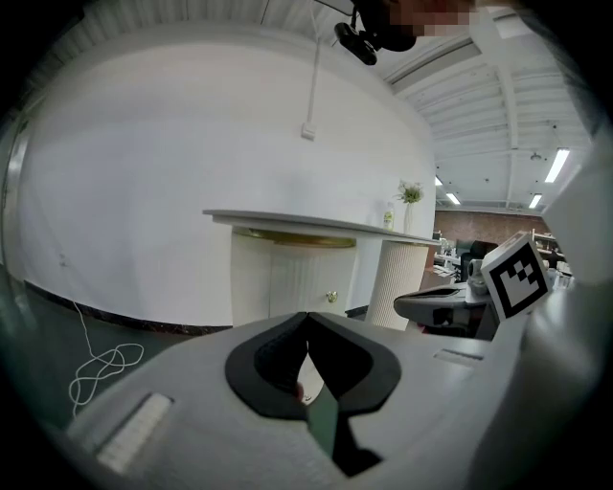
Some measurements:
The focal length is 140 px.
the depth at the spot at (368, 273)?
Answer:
116.7cm
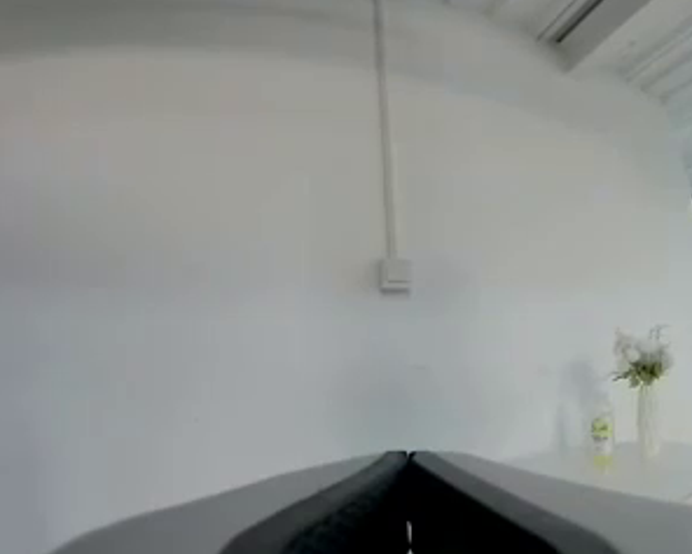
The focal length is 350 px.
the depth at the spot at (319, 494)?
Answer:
8.3cm
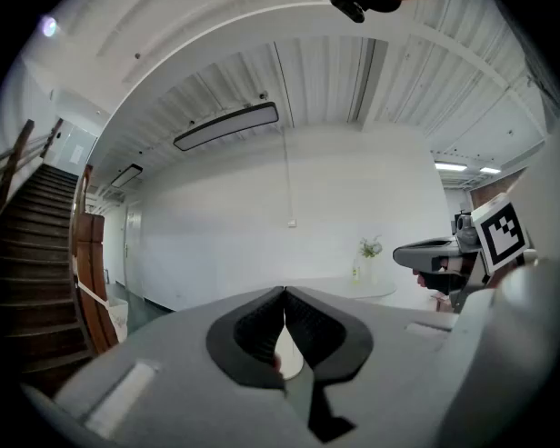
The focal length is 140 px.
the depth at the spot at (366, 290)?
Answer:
91.6cm
